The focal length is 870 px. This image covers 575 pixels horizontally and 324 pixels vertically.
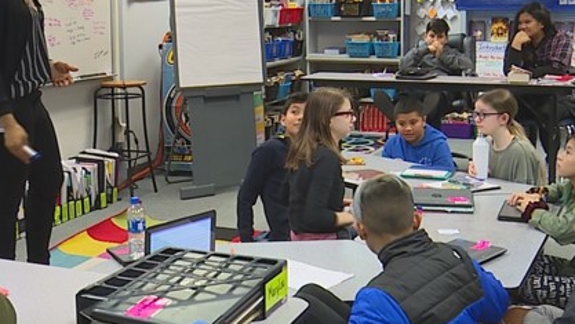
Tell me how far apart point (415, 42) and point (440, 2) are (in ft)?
1.50

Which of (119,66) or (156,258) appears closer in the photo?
(156,258)

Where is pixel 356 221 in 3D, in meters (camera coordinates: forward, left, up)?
(2.21, -0.17, -0.15)

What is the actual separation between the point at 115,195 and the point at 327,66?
148 inches

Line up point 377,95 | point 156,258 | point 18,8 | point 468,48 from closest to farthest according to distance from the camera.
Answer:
1. point 156,258
2. point 18,8
3. point 377,95
4. point 468,48

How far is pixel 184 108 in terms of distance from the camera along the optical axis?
638 cm

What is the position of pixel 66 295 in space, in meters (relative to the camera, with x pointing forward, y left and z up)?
(1.69, 0.43, -0.26)

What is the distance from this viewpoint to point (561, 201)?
3216mm

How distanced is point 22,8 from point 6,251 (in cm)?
80

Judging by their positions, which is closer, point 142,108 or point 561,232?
point 561,232

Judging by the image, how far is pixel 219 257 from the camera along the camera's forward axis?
5.41 ft

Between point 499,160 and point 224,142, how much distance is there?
247 centimetres

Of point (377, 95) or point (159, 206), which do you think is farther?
point (377, 95)

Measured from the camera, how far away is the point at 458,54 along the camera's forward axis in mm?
6767

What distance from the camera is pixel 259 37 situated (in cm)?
617

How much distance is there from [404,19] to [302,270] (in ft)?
21.3

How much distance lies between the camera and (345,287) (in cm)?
230

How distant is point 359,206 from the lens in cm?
217

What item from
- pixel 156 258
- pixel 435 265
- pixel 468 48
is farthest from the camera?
pixel 468 48

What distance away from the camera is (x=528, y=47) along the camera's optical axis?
5.94 metres

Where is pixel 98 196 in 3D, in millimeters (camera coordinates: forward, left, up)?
(5474, 1200, -219)

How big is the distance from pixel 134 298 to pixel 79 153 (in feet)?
14.6

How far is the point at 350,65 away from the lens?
346 inches
